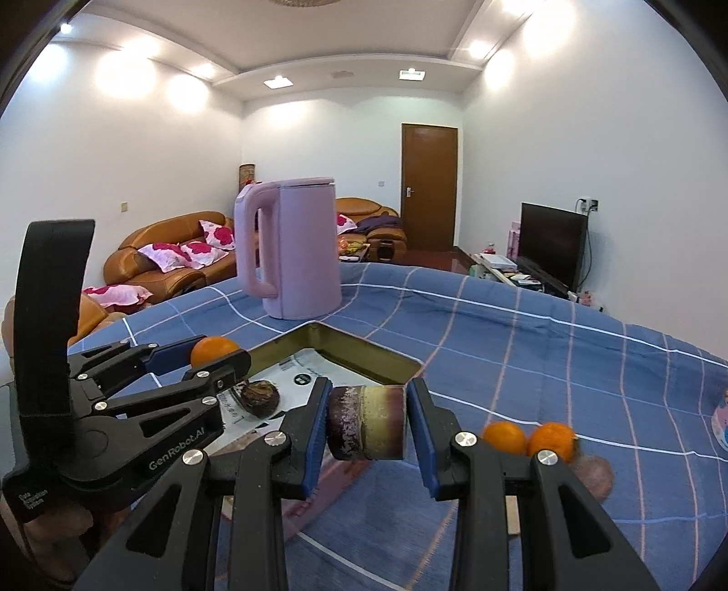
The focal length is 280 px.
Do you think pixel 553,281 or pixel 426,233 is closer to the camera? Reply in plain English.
Between pixel 553,281 and pixel 426,233, the one more in the foreground is pixel 553,281.
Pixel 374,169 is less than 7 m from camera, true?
Yes
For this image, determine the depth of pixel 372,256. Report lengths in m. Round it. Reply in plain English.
Seen from the camera, pixel 372,256 lies at a depth of 3.2 m.
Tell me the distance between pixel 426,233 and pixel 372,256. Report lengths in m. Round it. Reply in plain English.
Measured in 3D, the distance from pixel 426,233 to pixel 372,256 is 1.5 m.
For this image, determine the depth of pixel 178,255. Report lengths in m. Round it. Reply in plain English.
Pixel 178,255 appears at a camera distance of 1.9 m.
